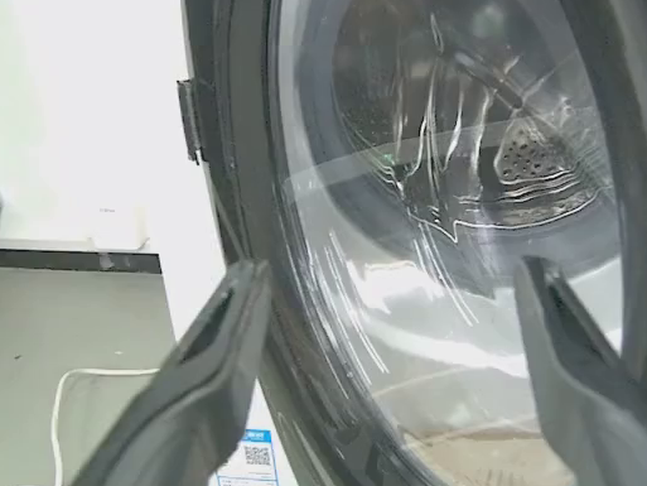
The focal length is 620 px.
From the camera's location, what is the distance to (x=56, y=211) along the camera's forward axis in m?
1.272

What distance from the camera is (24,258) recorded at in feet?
4.395

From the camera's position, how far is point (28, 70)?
1136mm

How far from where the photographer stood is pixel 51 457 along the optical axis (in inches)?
33.47

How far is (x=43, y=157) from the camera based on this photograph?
1218 mm

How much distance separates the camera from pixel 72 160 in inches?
47.57

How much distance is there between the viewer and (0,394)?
0.985 m

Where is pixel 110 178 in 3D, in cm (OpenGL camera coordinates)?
(-38.9, 11.8, -120.0)

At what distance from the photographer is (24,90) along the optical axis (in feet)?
3.798

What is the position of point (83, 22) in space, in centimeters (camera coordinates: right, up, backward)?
(-39.3, 36.5, -107.4)

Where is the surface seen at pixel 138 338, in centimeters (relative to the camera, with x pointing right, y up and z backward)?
(-30.6, -16.1, -108.3)

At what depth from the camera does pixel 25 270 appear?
1.352m
